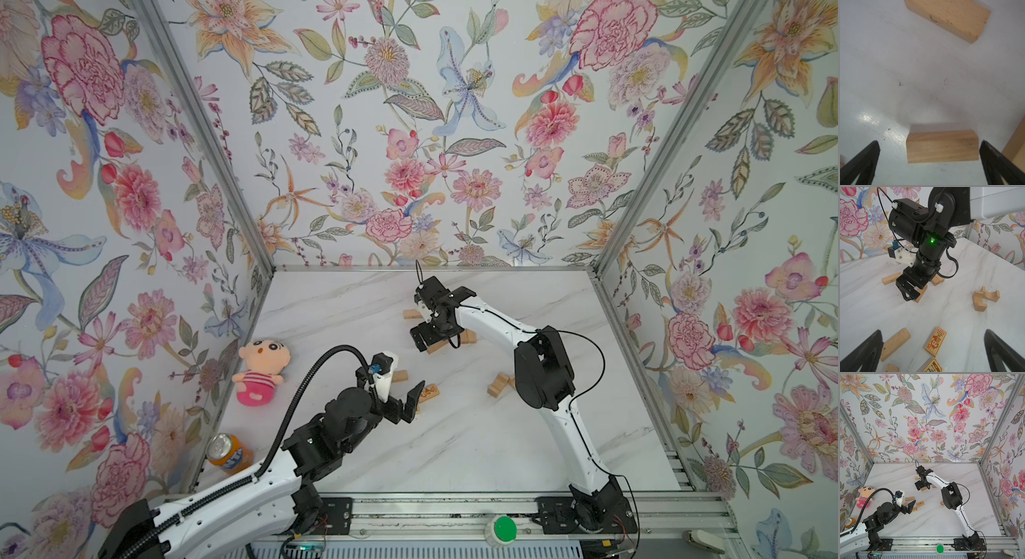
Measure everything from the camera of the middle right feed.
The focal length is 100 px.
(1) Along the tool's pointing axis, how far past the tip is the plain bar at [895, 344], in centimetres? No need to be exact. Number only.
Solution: 9
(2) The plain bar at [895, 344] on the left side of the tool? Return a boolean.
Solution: true
